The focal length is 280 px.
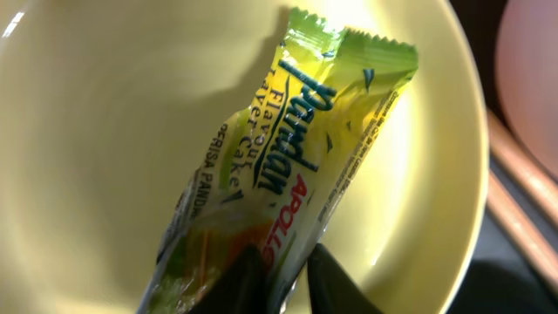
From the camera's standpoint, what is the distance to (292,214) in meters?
0.079

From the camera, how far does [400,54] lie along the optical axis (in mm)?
84

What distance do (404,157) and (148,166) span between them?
95 millimetres

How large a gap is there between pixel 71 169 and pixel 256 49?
0.085 metres

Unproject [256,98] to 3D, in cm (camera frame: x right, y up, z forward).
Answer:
(-0.7, 1.8, 8.5)

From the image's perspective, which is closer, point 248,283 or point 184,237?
point 248,283

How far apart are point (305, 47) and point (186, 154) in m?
0.059

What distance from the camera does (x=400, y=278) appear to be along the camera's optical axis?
9.9cm

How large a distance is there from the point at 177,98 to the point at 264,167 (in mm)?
49

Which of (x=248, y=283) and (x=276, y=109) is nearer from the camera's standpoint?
(x=248, y=283)

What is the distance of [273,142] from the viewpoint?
0.081 meters

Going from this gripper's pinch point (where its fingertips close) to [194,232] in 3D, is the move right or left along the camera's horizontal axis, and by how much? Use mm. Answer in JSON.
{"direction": "left", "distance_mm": 24}

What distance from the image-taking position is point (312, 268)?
2.67 inches

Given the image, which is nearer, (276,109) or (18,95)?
(276,109)

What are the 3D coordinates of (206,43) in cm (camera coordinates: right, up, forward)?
(-2.7, 4.1, 10.2)

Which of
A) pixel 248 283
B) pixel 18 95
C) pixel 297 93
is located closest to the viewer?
pixel 248 283

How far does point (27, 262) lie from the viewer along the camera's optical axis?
10.6cm

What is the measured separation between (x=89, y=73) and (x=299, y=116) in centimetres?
8.4

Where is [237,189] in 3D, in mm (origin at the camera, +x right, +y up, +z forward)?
(-13, -9, 81)

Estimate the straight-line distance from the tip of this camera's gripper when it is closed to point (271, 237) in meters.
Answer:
0.020

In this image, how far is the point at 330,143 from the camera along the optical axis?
0.263 ft

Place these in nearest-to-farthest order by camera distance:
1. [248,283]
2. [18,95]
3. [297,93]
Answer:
[248,283] → [297,93] → [18,95]

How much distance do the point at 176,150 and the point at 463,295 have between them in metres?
0.121

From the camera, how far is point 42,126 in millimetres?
107

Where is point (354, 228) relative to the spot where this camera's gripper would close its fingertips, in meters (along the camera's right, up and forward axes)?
(0.027, 0.008, 0.007)

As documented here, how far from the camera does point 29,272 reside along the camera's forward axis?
0.106m

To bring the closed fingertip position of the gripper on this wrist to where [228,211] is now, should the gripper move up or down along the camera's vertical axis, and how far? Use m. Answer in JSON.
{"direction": "up", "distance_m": 0.018}
